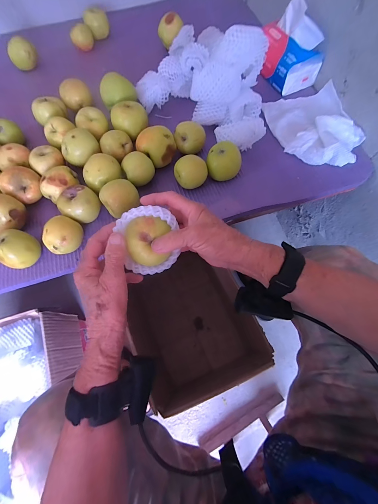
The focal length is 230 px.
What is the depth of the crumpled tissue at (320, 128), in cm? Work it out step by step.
Endpoints: (280, 145), (352, 120)
True span ≈ 15.5 cm
Apparent span = √((352 - 280)² + (145 - 120)²) = 76 px
Distance from the camera = focal length · true span / apparent span = 230 · 15.5 / 76 = 46.9 cm
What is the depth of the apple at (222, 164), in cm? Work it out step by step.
Endpoints: (224, 141), (224, 181)
True span ≈ 7.5 cm
Apparent span = 181 - 141 = 40 px
Distance from the camera = focal length · true span / apparent span = 230 · 7.5 / 40 = 43.1 cm
